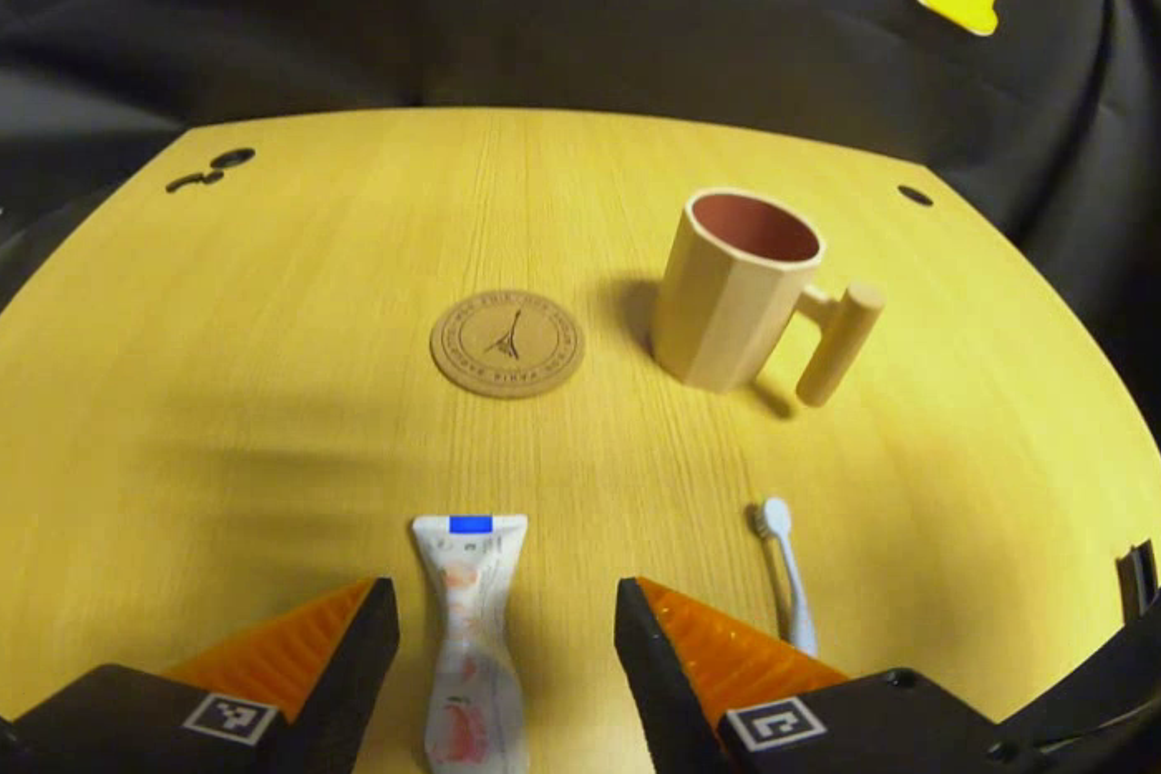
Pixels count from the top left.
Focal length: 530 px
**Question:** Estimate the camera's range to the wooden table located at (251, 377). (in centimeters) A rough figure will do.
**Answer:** Approximately 28 centimeters.

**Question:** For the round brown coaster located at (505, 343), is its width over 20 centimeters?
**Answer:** no

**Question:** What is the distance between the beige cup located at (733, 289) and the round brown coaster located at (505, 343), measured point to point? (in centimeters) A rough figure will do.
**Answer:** It's about 14 centimeters.

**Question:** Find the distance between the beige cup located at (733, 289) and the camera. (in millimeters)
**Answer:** Roughly 235 millimeters.

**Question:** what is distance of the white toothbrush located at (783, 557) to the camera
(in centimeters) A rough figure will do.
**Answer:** Depth: 21 centimeters.

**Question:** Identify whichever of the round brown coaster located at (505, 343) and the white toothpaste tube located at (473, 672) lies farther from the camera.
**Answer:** the round brown coaster

